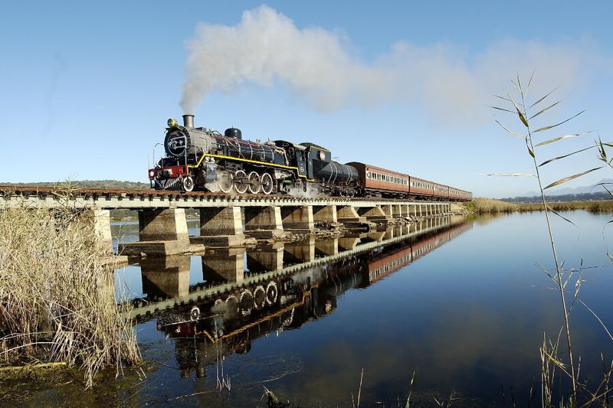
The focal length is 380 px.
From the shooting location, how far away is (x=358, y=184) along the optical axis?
123ft

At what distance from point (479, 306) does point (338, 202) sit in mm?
23003

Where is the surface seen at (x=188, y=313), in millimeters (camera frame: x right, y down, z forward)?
(-2799, 2607, 9109)

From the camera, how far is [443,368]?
5.91 meters

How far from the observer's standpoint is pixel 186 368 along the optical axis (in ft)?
19.1

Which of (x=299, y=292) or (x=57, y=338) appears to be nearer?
(x=57, y=338)

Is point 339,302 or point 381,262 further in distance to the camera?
point 381,262

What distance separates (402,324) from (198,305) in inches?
203

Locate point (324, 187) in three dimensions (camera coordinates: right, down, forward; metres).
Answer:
(1.51, -1.42, 32.19)

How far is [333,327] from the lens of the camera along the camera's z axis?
8094 mm

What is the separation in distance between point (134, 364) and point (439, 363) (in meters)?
4.72

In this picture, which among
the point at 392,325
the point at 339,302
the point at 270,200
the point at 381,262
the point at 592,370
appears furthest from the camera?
the point at 270,200

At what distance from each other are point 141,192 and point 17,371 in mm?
12237

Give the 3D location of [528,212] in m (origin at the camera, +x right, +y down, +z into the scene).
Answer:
(38.71, 1.47, 66.81)

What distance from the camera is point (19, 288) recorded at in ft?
19.1

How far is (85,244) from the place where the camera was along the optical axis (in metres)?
6.77

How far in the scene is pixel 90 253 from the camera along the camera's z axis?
640 cm

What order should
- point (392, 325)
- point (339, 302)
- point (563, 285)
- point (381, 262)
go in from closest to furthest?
point (563, 285) < point (392, 325) < point (339, 302) < point (381, 262)

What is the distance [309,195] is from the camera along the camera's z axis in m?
30.4

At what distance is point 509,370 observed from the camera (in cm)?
580

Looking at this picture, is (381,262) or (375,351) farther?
(381,262)

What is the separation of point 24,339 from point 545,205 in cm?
699

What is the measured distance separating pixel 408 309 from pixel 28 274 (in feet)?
25.7
